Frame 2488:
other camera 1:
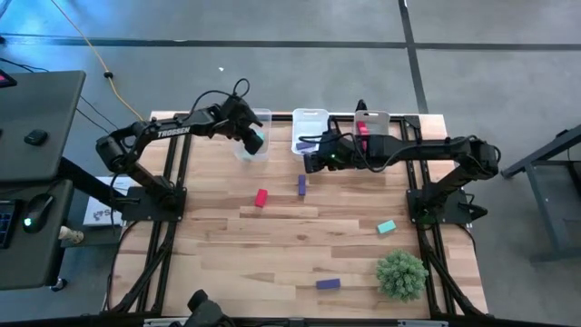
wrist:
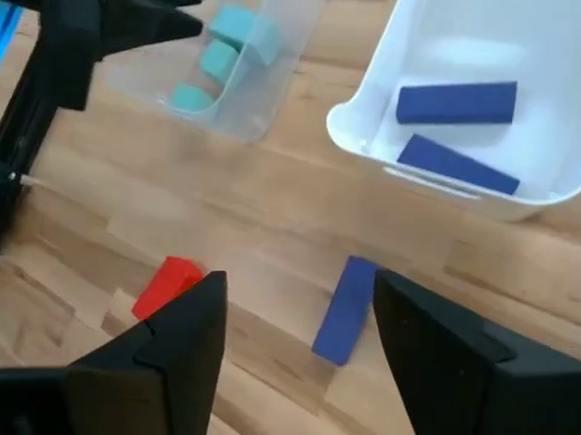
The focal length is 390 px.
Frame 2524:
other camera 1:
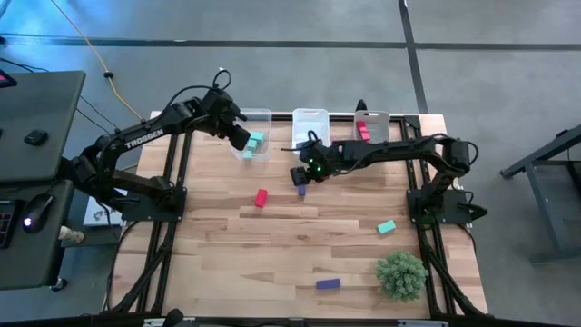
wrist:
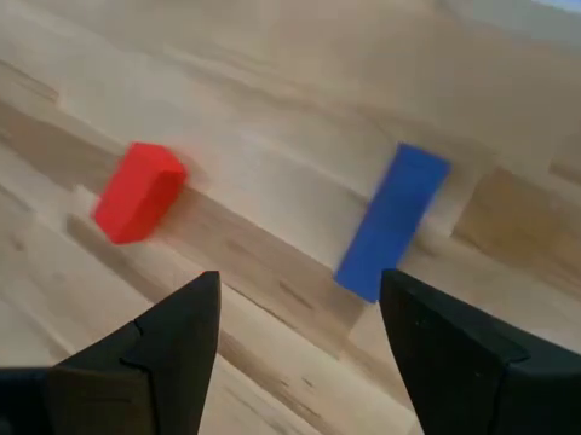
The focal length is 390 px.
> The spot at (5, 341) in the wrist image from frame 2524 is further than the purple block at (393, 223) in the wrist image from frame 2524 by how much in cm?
Approximately 15.1 centimetres
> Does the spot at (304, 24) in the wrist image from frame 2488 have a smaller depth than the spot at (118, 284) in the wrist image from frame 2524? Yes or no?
No
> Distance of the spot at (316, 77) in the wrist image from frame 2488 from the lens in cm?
Approximately 34.8 centimetres
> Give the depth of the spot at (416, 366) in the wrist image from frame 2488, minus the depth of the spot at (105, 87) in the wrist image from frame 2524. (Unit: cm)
-19.0 centimetres
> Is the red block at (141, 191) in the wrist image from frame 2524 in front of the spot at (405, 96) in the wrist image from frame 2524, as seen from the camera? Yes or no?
No
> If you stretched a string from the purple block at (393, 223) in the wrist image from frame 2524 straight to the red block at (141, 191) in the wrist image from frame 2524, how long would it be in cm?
Approximately 14.5 centimetres
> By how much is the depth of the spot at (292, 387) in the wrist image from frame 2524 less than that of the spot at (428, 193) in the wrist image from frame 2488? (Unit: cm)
6.2 centimetres
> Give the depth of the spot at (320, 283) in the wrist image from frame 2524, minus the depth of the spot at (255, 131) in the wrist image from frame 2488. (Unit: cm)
-12.5 centimetres
